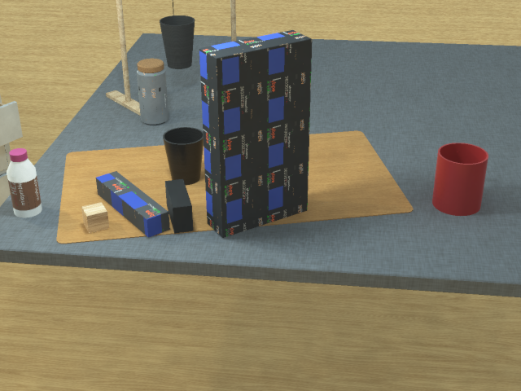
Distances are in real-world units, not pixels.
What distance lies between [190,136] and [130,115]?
33.8 centimetres

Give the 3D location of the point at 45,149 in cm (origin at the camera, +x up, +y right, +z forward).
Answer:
(19.5, -91.5, 333.6)

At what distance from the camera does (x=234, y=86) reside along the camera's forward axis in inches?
48.74

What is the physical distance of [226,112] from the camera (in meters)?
1.251

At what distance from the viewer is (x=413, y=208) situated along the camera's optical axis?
1442 mm

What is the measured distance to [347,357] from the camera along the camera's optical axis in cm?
217.7

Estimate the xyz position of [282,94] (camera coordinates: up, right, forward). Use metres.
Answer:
(0.167, 0.037, 1.295)

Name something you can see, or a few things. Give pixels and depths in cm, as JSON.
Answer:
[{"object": "jar", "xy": [152, 91], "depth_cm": 173.1}, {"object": "block", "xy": [179, 206], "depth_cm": 134.9}]

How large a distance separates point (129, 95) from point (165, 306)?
773 millimetres

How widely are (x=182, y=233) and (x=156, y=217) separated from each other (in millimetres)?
55

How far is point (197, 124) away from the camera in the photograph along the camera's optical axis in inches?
70.18

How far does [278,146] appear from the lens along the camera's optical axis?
133.6 centimetres

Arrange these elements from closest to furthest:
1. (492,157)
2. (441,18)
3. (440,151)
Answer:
1. (440,151)
2. (492,157)
3. (441,18)

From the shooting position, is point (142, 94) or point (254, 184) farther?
point (142, 94)

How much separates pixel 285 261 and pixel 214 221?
15.5cm

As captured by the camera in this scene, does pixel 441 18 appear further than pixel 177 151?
Yes

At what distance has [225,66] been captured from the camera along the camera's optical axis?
1214 mm

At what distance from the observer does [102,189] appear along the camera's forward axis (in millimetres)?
1468
